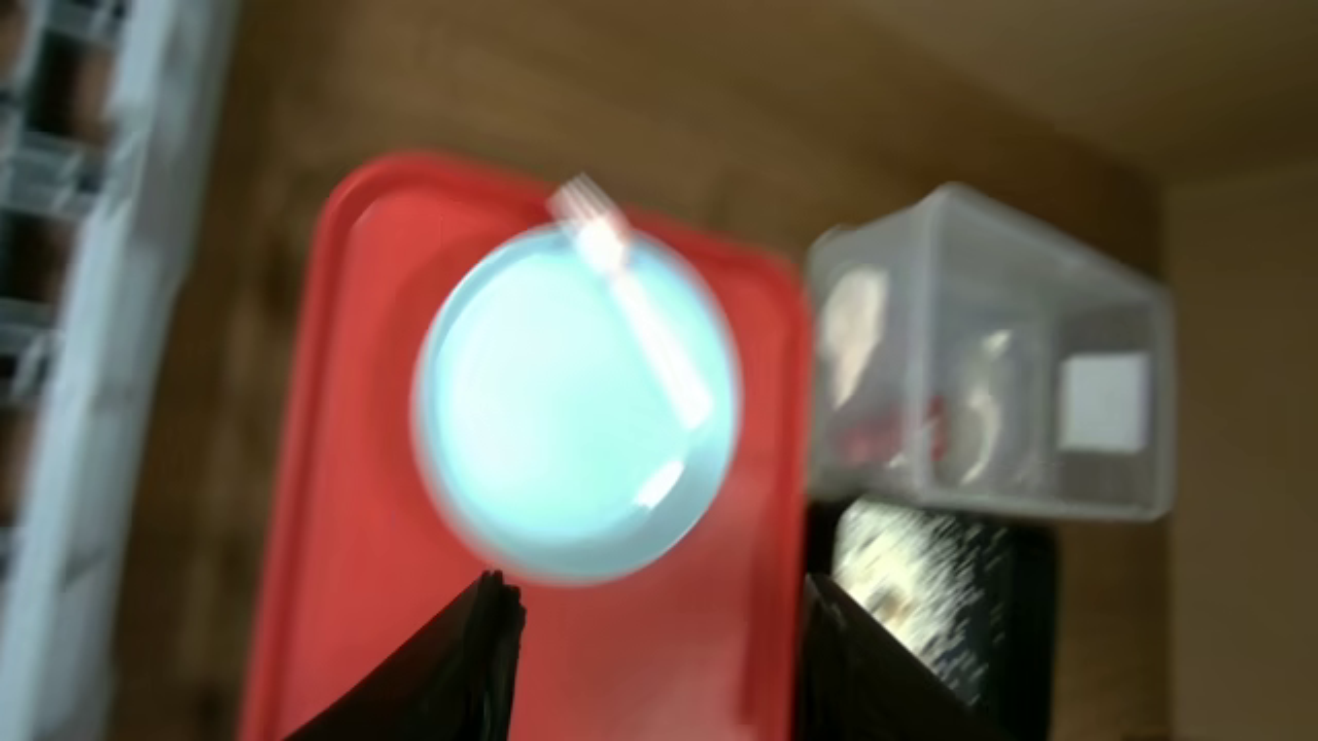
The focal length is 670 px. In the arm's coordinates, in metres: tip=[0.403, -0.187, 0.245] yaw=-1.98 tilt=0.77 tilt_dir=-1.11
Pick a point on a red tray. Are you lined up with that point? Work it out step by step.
Red tray: pixel (662, 647)
Where the gripper would land if it went straight down: (367, 490)
Offset right in the image ≈ 0.163 m
Offset up in the image ≈ -0.094 m
Image right, in the arm's axes = (cos(yaw), sin(yaw)) = (cos(-1.98), sin(-1.98)) = (-0.398, -0.917)
Image up, in the arm's axes = (-sin(yaw), cos(yaw)) = (0.917, -0.398)
Move = offset right * image right + offset up * image up = 0.163 * (-0.398, -0.917) + (-0.094) * (0.917, -0.398) = (-0.151, -0.112) m
New position = tip + move = (0.403, -0.187) + (-0.151, -0.112) = (0.252, -0.299) m
Length of the move = sqrt((-0.151)^2 + (-0.112)^2) = 0.188 m
Lined up (within 0.02 m)? 0.188 >= 0.02, so no
